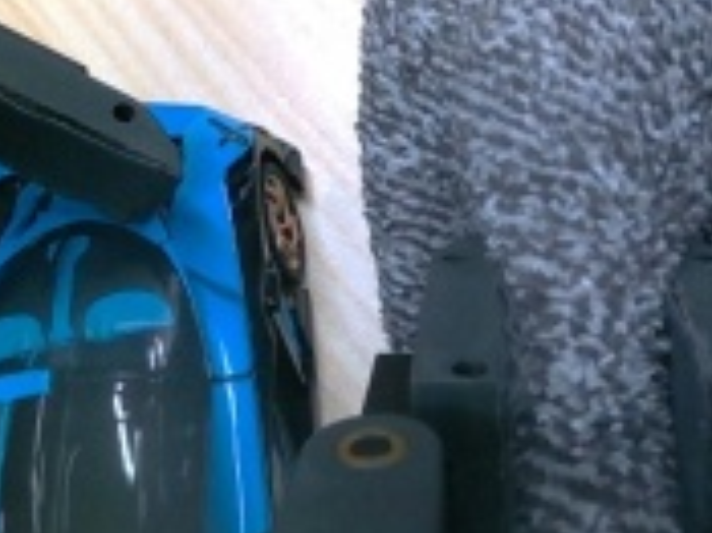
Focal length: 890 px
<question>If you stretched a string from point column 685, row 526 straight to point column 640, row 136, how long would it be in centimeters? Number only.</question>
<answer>3.6</answer>
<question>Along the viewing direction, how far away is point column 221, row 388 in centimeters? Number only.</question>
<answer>13.2</answer>
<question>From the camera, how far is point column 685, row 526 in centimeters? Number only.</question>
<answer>7.2</answer>
